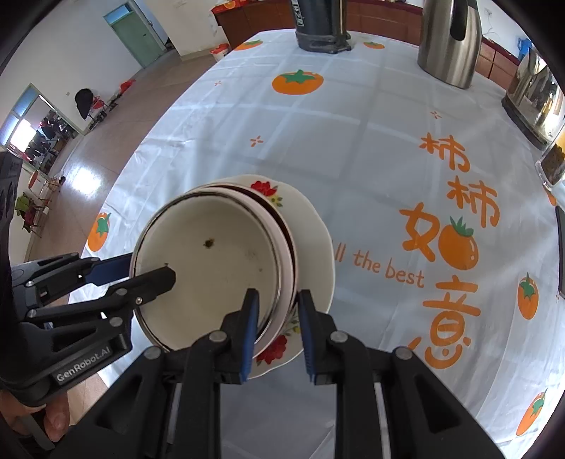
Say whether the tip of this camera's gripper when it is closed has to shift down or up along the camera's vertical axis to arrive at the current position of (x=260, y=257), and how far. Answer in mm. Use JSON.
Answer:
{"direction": "up", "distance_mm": 25}

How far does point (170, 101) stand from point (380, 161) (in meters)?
2.856

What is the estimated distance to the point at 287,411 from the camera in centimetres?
15.9

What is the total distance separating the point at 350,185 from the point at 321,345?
18.2cm

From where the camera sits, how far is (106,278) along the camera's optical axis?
4.99 inches

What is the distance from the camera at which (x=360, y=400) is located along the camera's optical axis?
0.152 ft

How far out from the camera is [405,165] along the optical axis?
20.7 cm

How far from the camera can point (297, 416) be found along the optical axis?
0.155 m

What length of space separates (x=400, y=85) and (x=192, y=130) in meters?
0.368

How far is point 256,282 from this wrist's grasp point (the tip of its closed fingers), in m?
0.033

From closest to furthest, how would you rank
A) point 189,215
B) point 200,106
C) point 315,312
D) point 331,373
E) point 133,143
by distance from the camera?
point 331,373, point 315,312, point 189,215, point 200,106, point 133,143

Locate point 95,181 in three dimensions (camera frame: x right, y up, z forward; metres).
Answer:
(-2.338, 0.779, 1.978)

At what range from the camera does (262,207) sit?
0.134 metres

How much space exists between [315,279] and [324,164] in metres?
0.140

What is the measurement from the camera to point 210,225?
0.525ft

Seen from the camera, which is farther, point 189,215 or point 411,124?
point 411,124

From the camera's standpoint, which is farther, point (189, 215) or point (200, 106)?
point (200, 106)

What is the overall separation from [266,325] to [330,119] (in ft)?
0.872

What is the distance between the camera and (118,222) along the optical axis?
29.6 cm

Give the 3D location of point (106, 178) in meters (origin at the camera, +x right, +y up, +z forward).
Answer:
(-2.006, 0.744, 1.884)

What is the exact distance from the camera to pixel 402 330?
6.27 inches

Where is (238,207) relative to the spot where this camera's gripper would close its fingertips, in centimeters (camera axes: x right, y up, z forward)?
(-2.5, 5.8, 0.5)

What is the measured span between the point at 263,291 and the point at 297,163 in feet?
0.522

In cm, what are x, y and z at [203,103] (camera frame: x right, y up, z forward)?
(-14.2, 26.8, 34.2)

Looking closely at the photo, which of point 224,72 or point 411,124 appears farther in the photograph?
point 224,72

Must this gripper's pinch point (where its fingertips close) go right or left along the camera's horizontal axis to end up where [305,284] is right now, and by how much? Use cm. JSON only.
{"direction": "right", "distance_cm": 2.0}

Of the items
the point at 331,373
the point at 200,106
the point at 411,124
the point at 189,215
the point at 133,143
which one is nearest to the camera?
the point at 331,373
